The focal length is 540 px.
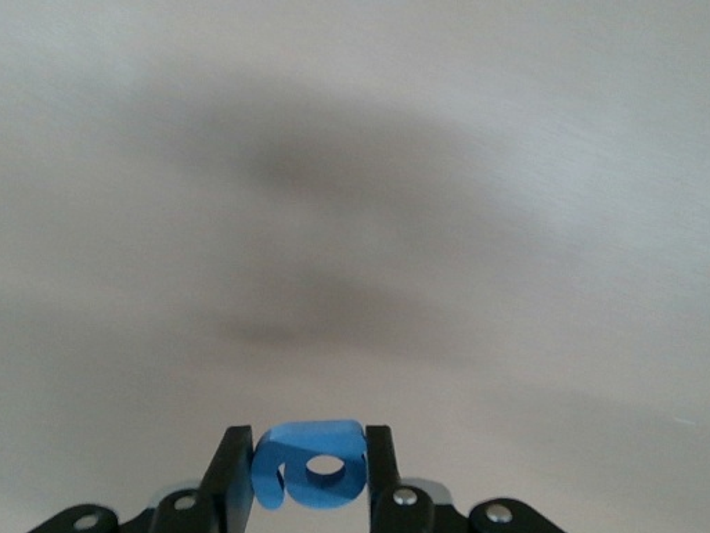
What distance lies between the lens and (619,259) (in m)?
0.232

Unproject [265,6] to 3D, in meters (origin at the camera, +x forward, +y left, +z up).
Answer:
(0.229, 0.039, 0.113)

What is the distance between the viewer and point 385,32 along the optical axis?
225 mm

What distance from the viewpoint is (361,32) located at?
226mm

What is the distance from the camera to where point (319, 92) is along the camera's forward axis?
234 millimetres

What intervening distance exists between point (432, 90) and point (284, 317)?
0.124m

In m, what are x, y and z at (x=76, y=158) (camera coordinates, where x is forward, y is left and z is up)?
(0.256, 0.136, 0.053)

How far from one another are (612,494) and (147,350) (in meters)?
0.239

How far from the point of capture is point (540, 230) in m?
0.234

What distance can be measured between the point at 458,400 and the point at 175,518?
6.71 inches

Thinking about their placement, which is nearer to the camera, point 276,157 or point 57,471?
point 276,157

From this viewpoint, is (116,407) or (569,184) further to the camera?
(116,407)

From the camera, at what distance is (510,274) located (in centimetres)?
24.0

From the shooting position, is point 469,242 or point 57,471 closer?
point 469,242

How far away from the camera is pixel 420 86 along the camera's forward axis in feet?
0.747

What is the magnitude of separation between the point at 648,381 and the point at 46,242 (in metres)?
0.298

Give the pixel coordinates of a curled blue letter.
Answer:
(309, 467)

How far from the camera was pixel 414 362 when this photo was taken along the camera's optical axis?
0.255m
